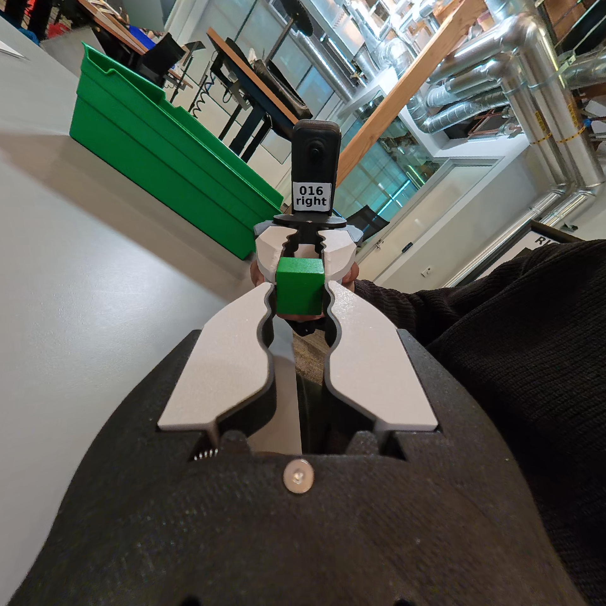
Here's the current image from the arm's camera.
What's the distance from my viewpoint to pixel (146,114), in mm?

309 mm

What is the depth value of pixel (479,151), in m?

3.111 m

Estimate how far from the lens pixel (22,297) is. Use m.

0.151 m

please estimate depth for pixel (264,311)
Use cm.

10.3 cm

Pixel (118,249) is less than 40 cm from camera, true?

Yep

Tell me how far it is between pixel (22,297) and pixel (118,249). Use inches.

3.9 in

